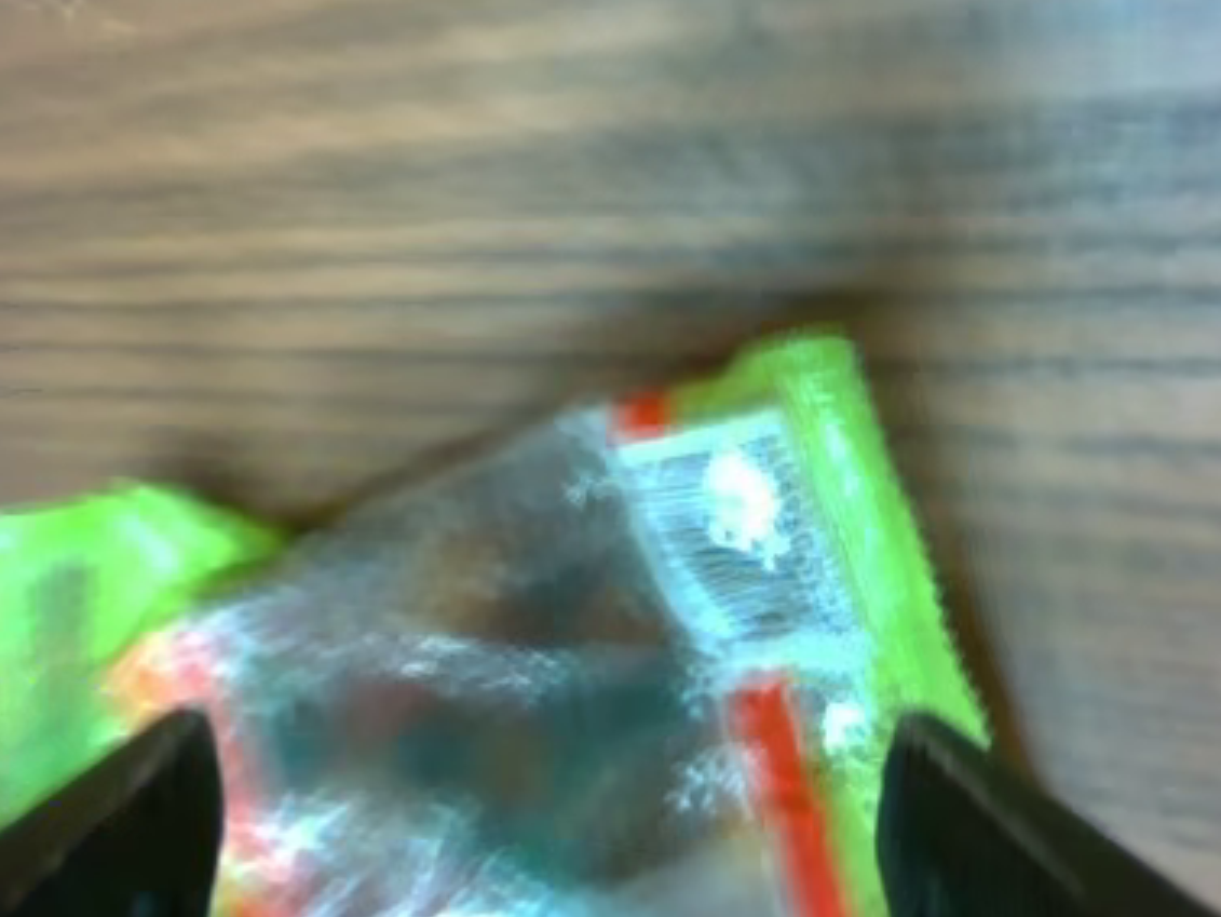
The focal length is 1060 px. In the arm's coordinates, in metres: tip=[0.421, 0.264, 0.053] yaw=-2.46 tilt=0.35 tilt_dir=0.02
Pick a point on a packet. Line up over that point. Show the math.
Packet: pixel (558, 682)
Where the gripper would land: (630, 594)
Gap right in the picture ≈ -0.010 m
Gap up in the picture ≈ -0.014 m
Picture right, in the arm's axes = (cos(yaw), sin(yaw)) = (cos(-2.46), sin(-2.46)) = (-0.777, -0.630)
Picture up, in the arm's axes = (-sin(yaw), cos(yaw)) = (0.630, -0.777)
Move = gap right · picture right + gap up · picture up = -0.010 · (-0.777, -0.630) + (-0.014) · (0.630, -0.777) = (-0.001, 0.017) m
Goal = tip + move = (0.421, 0.264) + (-0.001, 0.017) = (0.420, 0.281) m
Length of the move = √((-0.001)² + 0.017²) = 0.017 m
Lined up to begin with (within 0.02 m)? 0.017 < 0.02, so yes
